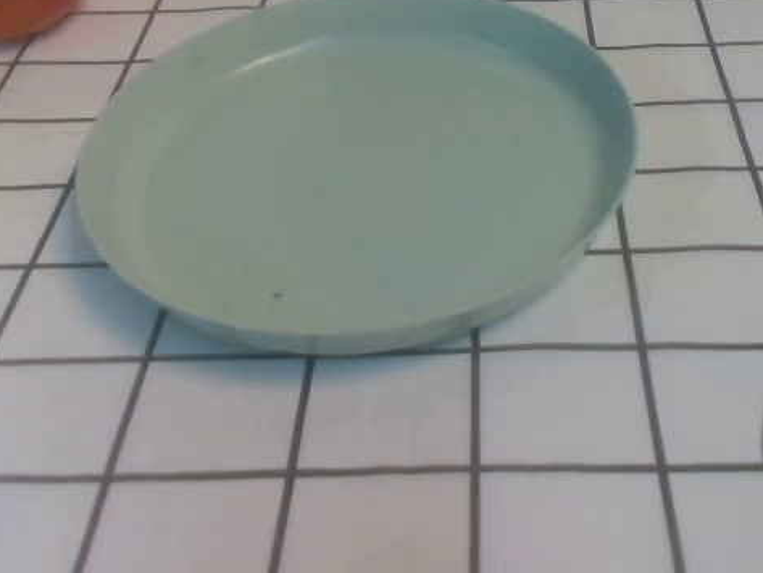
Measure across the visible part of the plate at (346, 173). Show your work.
Actual span ≈ 18.7 cm
Edges: (77, 195), (634, 149)
Apparent span = √((634 - 77)² + (195 - 149)²) = 559 px
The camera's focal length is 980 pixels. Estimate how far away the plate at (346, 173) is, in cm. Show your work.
Distance = focal length × actual span / apparent span = 980 × 18.7 / 559 = 32.8 cm
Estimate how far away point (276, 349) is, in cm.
28.4
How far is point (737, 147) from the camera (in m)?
0.36
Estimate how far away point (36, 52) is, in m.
0.44
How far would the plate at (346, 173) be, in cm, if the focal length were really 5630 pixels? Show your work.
Distance = focal length × actual span / apparent span = 5630 × 18.7 / 559 = 188.3 cm
